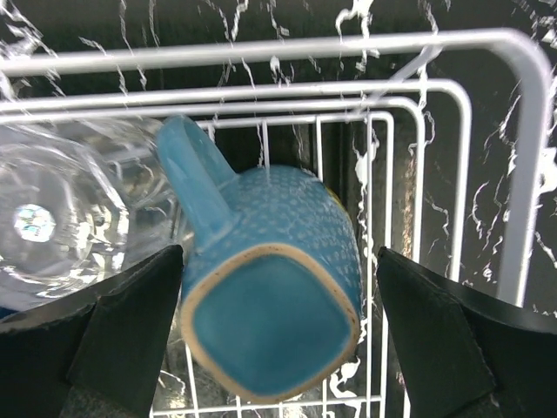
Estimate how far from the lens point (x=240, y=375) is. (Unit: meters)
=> 0.106
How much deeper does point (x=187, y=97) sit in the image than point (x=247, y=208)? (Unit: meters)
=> 0.089
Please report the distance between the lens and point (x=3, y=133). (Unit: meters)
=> 0.108
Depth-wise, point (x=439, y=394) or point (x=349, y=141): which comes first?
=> point (x=439, y=394)
